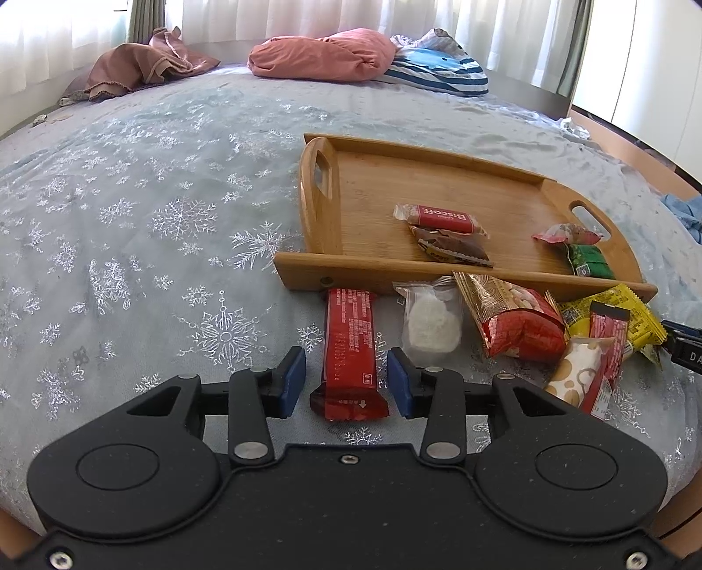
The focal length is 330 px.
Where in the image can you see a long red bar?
(349,350)

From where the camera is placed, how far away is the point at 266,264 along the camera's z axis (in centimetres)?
21.4

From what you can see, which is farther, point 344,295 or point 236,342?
point 344,295

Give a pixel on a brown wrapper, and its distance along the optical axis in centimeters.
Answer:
(452, 248), 21.6 centimeters

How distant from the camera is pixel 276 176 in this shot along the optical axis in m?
0.308

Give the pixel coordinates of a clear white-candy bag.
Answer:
(433,327)

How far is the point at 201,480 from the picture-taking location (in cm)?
4.7

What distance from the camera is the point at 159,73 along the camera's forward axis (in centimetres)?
83.2

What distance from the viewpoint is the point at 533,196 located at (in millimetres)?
382

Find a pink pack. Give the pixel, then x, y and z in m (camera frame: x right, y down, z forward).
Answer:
(567,233), at (0.203, -0.042, 0.257)

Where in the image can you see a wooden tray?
(517, 193)

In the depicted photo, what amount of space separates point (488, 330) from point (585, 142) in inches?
49.12

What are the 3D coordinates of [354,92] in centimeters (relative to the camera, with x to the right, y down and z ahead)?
(1.2, -51.6, 80.9)

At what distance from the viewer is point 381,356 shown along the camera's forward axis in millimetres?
172

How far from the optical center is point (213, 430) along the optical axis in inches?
4.86

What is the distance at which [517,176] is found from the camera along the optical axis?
411 mm

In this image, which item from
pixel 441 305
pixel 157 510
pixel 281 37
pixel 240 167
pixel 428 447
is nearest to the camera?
pixel 157 510

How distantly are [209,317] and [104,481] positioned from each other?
0.139 metres

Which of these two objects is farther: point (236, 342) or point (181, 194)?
point (181, 194)

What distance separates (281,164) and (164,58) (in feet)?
3.213

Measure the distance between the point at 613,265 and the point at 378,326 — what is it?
291 mm

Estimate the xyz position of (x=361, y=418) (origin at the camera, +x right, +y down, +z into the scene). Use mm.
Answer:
(5, 63, 138)

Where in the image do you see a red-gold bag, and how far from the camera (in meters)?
[514,320], 0.161 meters
